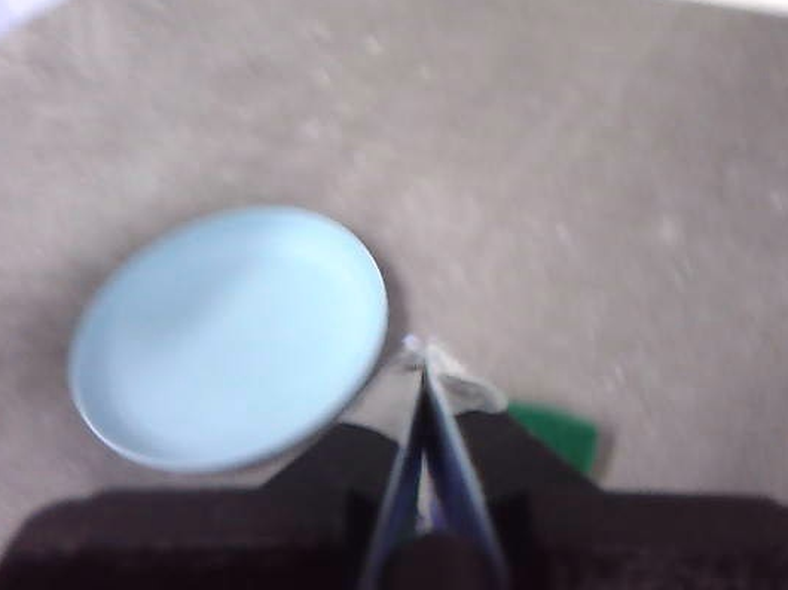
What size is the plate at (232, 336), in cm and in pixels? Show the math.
Real size ≈ 20.0 cm
Opposite edges: (82, 414), (377, 266)
Size in the image = sqrt((377 - 82)^2 + (414 - 266)^2) = 330 px
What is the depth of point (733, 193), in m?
0.503
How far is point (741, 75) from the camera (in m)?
0.600
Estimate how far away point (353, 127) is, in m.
0.608
